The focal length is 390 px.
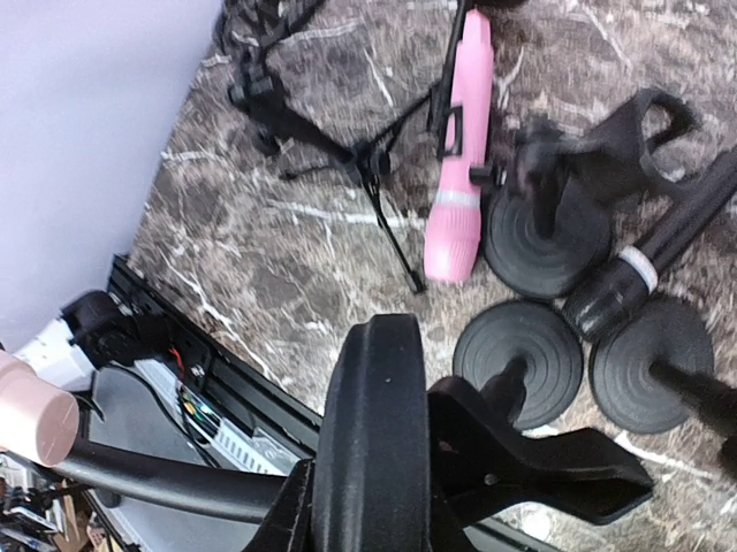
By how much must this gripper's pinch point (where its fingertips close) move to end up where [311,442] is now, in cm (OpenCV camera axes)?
(-4.9, 12.0, 29.1)

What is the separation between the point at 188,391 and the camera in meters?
0.48

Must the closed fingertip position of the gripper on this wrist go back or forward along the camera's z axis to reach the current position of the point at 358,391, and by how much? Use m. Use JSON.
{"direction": "back", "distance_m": 0.022}

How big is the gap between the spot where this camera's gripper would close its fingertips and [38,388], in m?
0.10

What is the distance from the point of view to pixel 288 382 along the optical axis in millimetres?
403

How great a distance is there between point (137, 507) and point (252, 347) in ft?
1.45

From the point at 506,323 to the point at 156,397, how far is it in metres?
0.49

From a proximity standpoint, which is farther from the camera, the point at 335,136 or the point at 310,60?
the point at 310,60

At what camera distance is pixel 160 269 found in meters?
0.53

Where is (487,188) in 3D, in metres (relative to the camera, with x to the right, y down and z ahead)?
(0.107, -0.074, 0.309)

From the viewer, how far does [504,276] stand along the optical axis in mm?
299

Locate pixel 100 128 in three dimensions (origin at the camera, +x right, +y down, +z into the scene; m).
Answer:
(-0.392, -0.228, 0.486)

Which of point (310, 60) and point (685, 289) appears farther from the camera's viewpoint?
point (310, 60)

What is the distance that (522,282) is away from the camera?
0.29m

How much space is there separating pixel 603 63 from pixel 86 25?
64.7 cm

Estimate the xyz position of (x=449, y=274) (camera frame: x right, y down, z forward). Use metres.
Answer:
(0.071, -0.002, 0.301)

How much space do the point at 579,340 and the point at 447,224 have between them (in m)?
0.14

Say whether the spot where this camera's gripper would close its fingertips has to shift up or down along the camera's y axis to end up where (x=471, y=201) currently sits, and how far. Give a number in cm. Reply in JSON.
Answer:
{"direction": "up", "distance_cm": 11.0}

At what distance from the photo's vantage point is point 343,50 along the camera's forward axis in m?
0.41

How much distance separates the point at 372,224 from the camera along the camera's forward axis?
0.37m

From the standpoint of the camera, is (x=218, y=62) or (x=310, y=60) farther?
(x=218, y=62)

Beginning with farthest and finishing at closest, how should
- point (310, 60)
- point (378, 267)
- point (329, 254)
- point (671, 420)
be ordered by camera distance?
point (310, 60) → point (329, 254) → point (378, 267) → point (671, 420)

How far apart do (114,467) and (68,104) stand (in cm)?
56.5

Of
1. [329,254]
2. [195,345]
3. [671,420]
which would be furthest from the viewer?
[195,345]

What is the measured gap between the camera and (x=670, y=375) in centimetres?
19.3

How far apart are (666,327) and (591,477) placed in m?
0.22

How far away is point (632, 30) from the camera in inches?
10.22
